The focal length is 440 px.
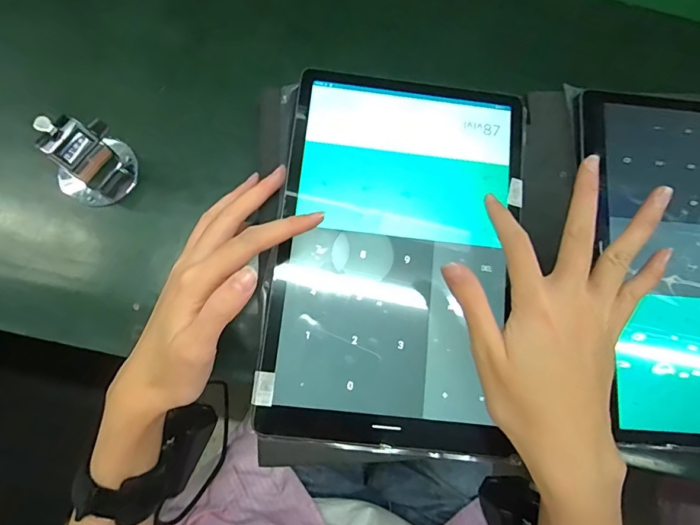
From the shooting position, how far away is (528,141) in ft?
1.090

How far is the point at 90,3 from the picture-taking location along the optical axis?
34.7 cm

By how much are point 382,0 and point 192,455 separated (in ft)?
1.325

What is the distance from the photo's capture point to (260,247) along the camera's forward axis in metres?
0.256

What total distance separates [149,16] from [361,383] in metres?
0.328

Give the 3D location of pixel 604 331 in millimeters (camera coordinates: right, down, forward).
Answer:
(146, 40, 251)

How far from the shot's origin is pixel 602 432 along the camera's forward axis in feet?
0.782

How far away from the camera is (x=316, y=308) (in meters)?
0.286

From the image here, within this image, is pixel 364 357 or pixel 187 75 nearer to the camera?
pixel 364 357

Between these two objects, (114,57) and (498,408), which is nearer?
(498,408)

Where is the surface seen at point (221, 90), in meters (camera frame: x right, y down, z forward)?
(-0.101, -0.135, 0.343)

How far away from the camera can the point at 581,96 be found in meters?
0.337

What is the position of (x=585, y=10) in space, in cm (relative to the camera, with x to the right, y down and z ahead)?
(21.3, -22.8, 39.5)

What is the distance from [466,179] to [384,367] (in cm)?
14.6

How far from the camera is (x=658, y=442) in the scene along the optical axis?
0.291 m

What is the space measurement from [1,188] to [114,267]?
104 millimetres

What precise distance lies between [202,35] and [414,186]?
0.213 meters

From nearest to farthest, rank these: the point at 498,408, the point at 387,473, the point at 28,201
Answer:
1. the point at 498,408
2. the point at 28,201
3. the point at 387,473

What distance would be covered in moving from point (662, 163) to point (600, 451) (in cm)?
22.6

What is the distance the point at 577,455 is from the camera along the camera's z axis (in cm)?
23.2

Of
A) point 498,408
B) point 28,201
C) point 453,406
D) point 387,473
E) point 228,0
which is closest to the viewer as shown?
point 498,408

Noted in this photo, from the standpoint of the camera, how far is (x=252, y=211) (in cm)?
29.1
